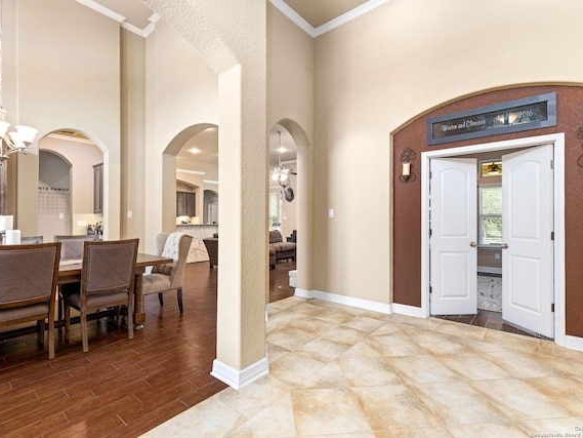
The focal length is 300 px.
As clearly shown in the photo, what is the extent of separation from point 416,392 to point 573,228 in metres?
2.33

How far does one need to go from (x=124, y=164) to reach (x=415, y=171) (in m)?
4.91

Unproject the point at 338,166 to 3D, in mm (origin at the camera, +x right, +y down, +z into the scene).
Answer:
(717, -794, 4507)

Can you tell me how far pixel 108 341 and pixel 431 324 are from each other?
3587mm

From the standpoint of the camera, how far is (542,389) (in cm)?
221

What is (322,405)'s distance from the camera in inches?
78.3

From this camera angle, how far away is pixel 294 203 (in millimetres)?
11064

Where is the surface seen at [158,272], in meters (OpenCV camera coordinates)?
(-1.84, 0.74, 4.07)

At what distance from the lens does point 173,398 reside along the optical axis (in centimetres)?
205

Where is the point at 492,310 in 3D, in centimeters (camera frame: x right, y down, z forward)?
(277, 126, 411)

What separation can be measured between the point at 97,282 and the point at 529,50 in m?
4.87

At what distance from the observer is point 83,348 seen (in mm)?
2706

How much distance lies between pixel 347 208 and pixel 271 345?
229cm

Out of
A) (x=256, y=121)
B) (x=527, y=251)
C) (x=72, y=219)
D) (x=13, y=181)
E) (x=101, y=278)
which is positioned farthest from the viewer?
(x=72, y=219)

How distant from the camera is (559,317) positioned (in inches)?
117

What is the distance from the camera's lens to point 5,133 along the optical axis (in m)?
3.24

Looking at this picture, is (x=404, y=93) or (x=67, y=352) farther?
(x=404, y=93)

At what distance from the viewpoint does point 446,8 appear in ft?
11.6

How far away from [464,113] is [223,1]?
2898 millimetres

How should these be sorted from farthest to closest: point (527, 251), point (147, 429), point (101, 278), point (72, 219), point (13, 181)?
point (72, 219) > point (13, 181) > point (527, 251) > point (101, 278) > point (147, 429)

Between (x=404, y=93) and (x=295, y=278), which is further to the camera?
(x=295, y=278)

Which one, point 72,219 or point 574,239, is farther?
point 72,219

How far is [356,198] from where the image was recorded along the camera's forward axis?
14.2ft
